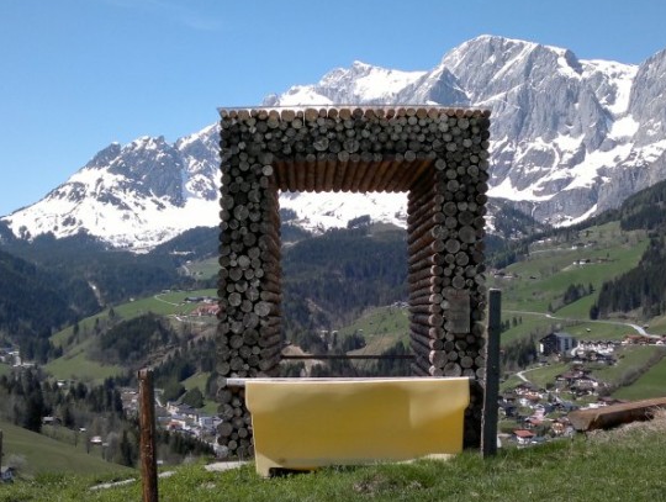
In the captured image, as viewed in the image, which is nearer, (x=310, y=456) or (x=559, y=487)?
(x=559, y=487)

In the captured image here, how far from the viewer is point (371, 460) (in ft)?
41.3

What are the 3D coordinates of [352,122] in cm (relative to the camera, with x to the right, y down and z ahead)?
(39, -262, 1616)

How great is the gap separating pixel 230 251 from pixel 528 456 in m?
7.26

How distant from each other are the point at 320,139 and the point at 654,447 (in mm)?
8528

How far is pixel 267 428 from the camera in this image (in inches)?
499

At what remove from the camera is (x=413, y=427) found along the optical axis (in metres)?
12.8

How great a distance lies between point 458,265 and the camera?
52.9ft

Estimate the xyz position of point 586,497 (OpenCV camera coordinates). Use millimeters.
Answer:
(3045, 2963, 9313)

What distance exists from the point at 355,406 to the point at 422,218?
7.22 m

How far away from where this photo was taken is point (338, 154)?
634 inches

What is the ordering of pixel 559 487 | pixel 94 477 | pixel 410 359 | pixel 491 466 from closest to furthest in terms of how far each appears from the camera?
pixel 559 487, pixel 491 466, pixel 94 477, pixel 410 359

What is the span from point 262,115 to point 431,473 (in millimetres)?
8185

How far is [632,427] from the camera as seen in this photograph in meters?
13.6

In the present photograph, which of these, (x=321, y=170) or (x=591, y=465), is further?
(x=321, y=170)

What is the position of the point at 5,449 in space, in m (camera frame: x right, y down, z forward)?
(-32.56, 19.76, 79.18)

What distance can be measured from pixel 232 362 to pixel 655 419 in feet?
26.7

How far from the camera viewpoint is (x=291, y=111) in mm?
16191

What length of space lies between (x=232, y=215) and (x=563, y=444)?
7.78 metres

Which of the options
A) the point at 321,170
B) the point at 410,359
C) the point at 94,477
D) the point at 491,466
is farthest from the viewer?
the point at 410,359

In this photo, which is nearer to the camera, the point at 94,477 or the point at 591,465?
the point at 591,465

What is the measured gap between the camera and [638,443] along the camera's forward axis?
12.2 m

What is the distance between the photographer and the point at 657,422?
1365 cm
